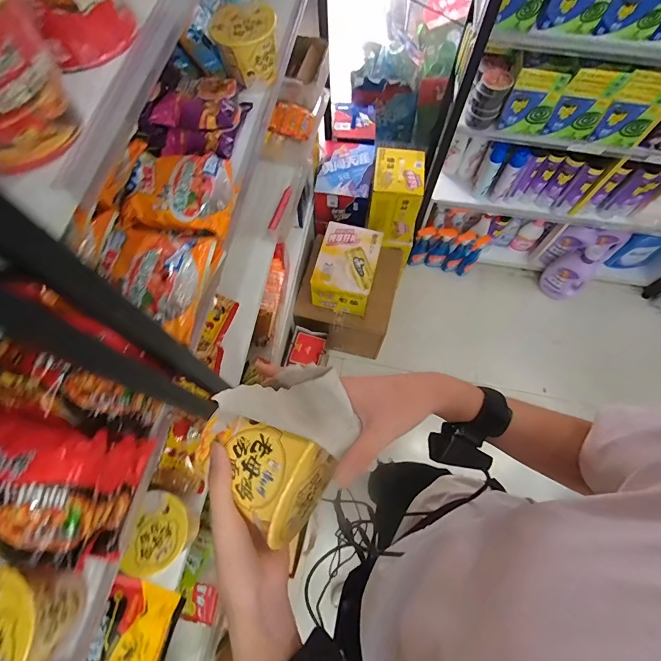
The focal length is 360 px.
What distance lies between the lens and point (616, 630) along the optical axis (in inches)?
7.83

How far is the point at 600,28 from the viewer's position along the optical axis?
89.4 centimetres

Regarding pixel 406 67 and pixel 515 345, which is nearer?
pixel 406 67

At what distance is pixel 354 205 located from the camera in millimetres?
1407

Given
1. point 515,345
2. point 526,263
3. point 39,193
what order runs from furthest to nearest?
1. point 515,345
2. point 526,263
3. point 39,193

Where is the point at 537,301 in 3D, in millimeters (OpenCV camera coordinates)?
(1041, -148, 1833)

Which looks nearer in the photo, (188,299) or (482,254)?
(188,299)

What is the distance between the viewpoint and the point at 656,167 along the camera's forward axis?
1.143m

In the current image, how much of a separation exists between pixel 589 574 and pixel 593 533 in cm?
3.6

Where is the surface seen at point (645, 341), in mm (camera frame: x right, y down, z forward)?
(1539, 54, 1780)

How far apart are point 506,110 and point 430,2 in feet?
4.179

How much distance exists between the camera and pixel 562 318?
1840 millimetres

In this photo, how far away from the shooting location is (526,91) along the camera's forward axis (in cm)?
104.2

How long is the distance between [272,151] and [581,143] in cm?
96.3

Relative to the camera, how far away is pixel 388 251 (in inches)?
60.54

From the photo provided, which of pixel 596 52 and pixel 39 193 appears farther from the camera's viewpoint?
pixel 596 52

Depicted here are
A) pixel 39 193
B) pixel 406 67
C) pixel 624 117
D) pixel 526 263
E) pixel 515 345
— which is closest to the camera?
pixel 39 193

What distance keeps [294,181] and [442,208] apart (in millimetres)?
675

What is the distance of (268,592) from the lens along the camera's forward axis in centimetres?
31.2

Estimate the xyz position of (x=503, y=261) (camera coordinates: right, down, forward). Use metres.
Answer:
(0.846, -0.334, 1.778)

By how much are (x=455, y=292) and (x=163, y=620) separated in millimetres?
1750

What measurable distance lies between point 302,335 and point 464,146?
94.0 cm

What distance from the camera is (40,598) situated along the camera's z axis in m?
0.383
